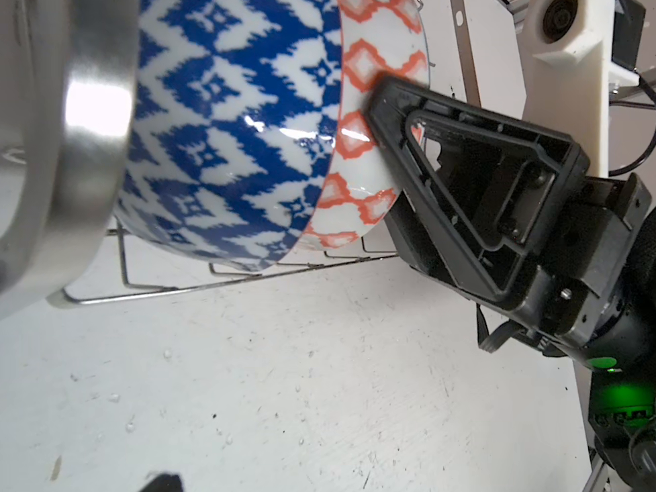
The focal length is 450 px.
Input: Not the pixel distance, the real one: how far is the spot at pixel x=573, y=24 from the spot at pixel x=39, y=484?
Output: 27.5 centimeters.
Input: Which is closer: the spot at pixel x=565, y=270, the spot at pixel x=19, y=478?
Output: The spot at pixel x=565, y=270.
Input: distance from the spot at pixel x=135, y=358 to the spot at pixel x=565, y=270?
Output: 19.2 centimeters.
